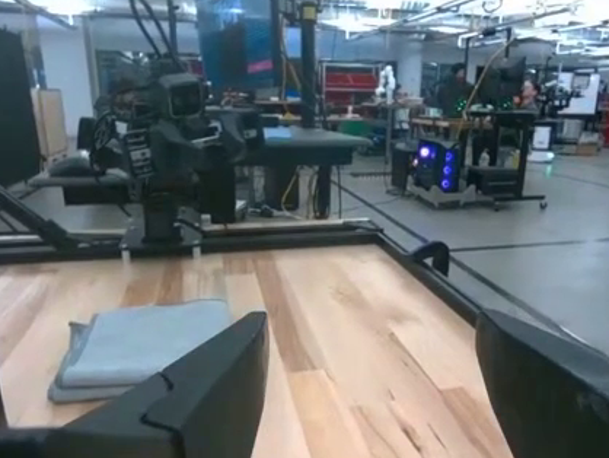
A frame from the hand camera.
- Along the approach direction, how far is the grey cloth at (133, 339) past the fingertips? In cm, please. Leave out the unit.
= 30.9
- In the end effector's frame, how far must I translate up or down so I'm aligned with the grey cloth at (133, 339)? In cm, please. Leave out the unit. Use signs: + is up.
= -19.4
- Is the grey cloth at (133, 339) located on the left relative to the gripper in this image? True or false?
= true
